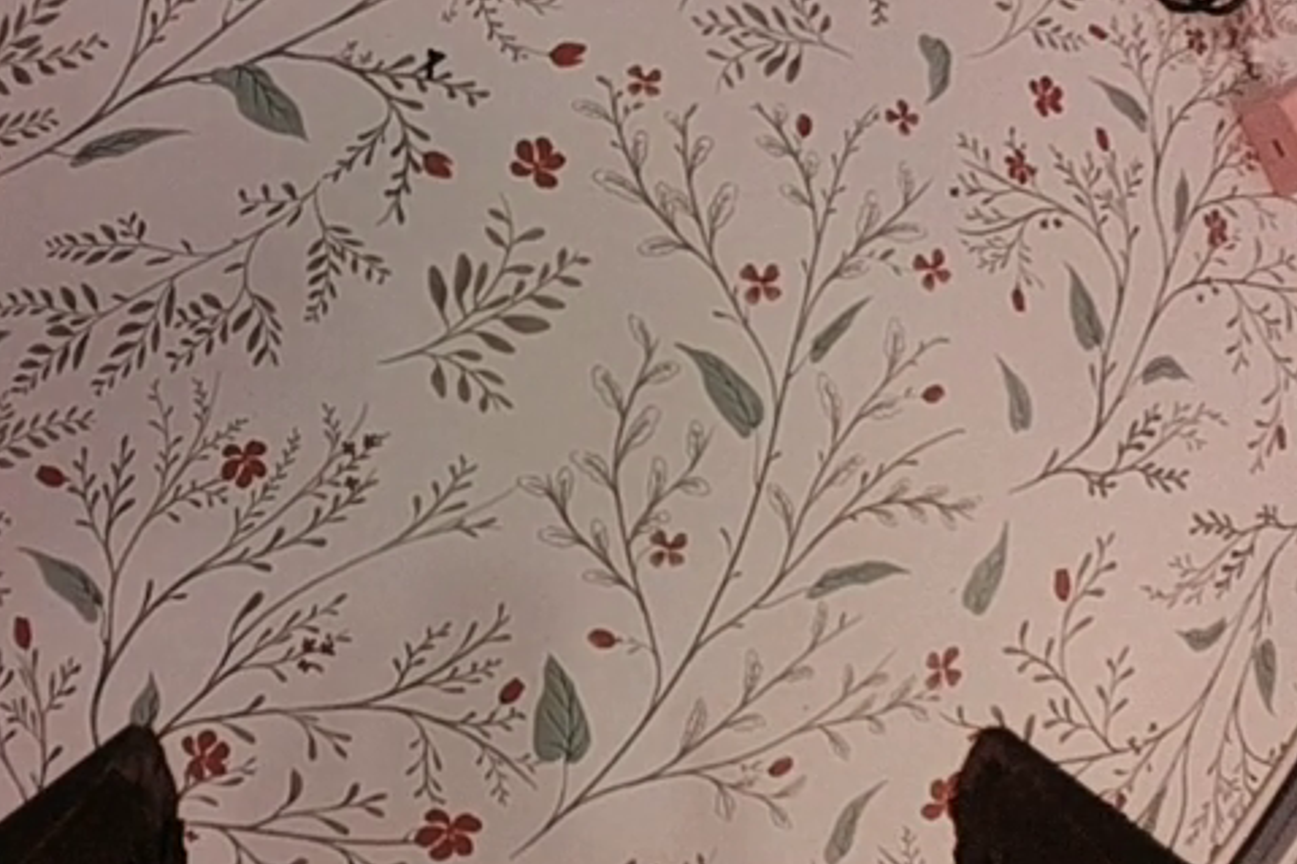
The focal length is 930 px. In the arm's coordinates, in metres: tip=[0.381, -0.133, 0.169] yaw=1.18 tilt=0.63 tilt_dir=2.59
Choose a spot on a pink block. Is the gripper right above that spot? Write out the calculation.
Pink block: pixel (1292, 125)
Spot straight below the gripper: (498, 606)
Gap right in the picture ≈ 0.324 m
Gap up in the picture ≈ 0.168 m
Picture right, in the arm's axes = (cos(yaw), sin(yaw)) = (cos(1.18), sin(1.18)) = (0.381, 0.925)
Picture up, in the arm's axes = (-sin(yaw), cos(yaw)) = (-0.925, 0.381)
Move = gap right × picture right + gap up × picture up = 0.324 × (0.381, 0.925) + 0.168 × (-0.925, 0.381) = (-0.032, 0.364) m
Target = tip + move = (0.381, -0.133) + (-0.032, 0.364) = (0.349, 0.231) m
Distance to move = √((-0.032)² + 0.364²) = 0.365 m
Lined up (within 0.02 m)? 0.365 ≥ 0.02, so no
